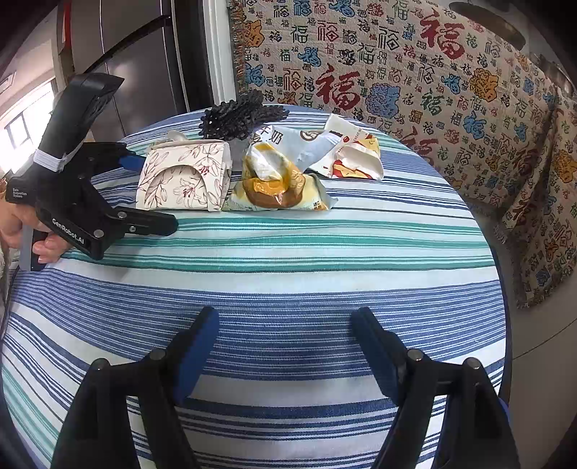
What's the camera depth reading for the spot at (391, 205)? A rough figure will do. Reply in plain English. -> The spot at (391, 205) has a depth from the camera of 19 cm.
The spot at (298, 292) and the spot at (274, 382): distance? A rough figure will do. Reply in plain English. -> The distance of the spot at (298, 292) from the spot at (274, 382) is about 6 cm.
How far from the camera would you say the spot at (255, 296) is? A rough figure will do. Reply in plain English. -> The spot at (255, 296) sits 13 cm from the camera.
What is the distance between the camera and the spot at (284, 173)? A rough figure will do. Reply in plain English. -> The spot at (284, 173) appears at a camera distance of 15 cm.
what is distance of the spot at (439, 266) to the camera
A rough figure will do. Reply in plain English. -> Looking through the camera, the spot at (439, 266) is about 14 cm away.
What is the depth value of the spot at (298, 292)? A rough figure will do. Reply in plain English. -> The depth of the spot at (298, 292) is 13 cm.
